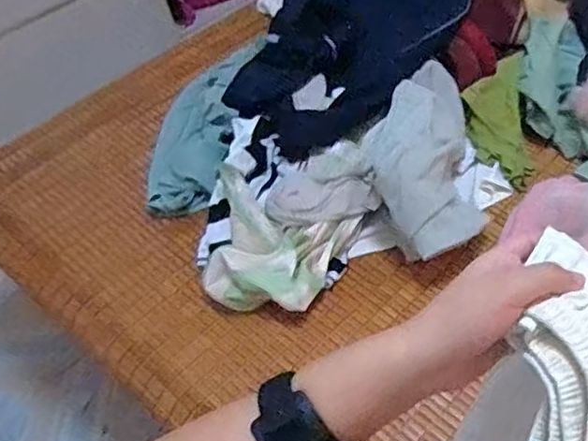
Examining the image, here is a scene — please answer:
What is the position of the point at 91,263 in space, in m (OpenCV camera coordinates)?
(-0.353, 0.081, 1.213)

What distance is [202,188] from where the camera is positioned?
1.236 meters

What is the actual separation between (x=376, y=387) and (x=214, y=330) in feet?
2.333

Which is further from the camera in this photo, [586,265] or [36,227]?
[36,227]

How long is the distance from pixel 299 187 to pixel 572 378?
2.782 ft

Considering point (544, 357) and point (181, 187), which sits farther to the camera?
point (181, 187)

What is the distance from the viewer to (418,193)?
3.340 feet

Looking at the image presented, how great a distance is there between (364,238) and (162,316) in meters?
0.367

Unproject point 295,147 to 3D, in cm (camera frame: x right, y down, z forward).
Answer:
(0.9, -13.7, 123.1)

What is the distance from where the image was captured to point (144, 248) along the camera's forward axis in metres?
1.215

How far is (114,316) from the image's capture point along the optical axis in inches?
44.09

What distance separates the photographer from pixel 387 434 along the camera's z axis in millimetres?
892

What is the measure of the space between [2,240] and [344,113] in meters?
0.677

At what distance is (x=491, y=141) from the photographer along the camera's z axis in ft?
3.939

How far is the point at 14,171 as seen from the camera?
1396 mm

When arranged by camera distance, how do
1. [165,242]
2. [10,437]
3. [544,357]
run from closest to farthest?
[544,357] < [165,242] < [10,437]

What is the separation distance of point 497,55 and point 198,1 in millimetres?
1577

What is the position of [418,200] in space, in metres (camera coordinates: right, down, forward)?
(0.206, -0.032, 1.020)

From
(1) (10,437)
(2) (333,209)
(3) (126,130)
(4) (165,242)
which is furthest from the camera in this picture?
(1) (10,437)

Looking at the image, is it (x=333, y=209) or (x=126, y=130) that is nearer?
(x=333, y=209)

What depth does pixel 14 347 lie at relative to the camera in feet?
5.486

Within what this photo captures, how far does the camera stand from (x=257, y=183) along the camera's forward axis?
119.2cm

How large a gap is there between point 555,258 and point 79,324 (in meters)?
0.937
